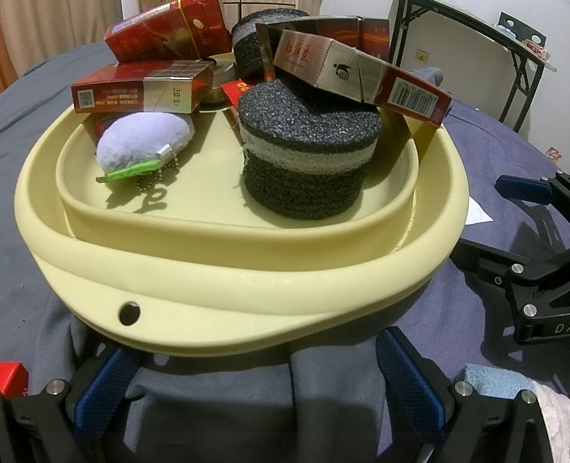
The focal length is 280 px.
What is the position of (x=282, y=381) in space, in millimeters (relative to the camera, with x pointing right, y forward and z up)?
(0, 92, -56)

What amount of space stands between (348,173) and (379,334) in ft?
0.216

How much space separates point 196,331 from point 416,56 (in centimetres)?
201.7

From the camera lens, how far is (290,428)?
0.265 feet

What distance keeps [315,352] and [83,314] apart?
7.8cm

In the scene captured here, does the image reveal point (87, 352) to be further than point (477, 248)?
No

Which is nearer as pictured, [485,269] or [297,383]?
[297,383]

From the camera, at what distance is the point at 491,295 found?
0.122 meters

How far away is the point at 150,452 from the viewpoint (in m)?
0.067

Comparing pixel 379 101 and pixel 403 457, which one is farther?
pixel 379 101

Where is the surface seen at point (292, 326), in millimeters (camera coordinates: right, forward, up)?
(2, 66, -24)

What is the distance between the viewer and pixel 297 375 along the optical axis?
0.087 m

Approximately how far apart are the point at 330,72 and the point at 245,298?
0.288ft

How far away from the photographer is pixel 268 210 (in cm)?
12.8

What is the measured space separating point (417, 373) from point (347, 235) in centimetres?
5.2

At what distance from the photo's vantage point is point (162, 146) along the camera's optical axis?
0.123 meters

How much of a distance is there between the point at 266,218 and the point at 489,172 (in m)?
0.229

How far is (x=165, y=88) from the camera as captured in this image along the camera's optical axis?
117 mm

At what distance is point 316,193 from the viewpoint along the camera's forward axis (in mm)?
112

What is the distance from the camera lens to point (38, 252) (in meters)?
0.066

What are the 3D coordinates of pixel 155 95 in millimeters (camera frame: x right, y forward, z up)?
(-65, 119, 73)
